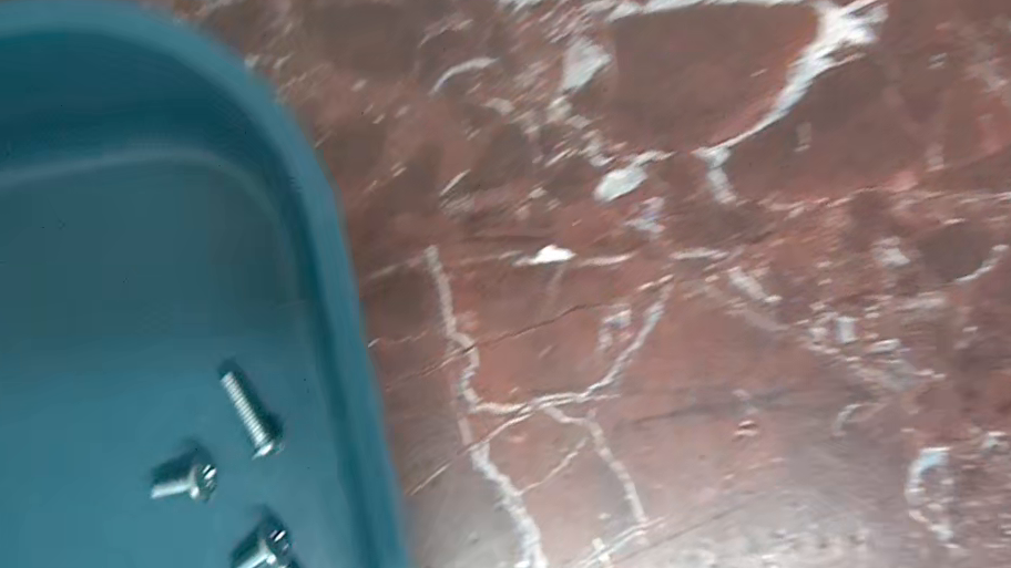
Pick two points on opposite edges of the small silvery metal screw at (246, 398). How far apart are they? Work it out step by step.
Physical size ≈ 2.5 cm
Edges: (231, 364), (272, 453)
Size in pixels = √((272 − 231)² + (453 − 364)²) = 98 px
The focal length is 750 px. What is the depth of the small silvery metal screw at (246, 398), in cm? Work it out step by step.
Depth = focal length × physical size ÷ size in pixels = 750 × 2.5 ÷ 98 = 19.1 cm
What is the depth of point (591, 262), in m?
0.204
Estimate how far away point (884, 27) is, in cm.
20.6
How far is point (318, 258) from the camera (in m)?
0.135
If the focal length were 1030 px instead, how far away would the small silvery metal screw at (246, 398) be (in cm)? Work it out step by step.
Depth = focal length × physical size ÷ size in pixels = 1030 × 2.5 ÷ 98 = 26.3 cm
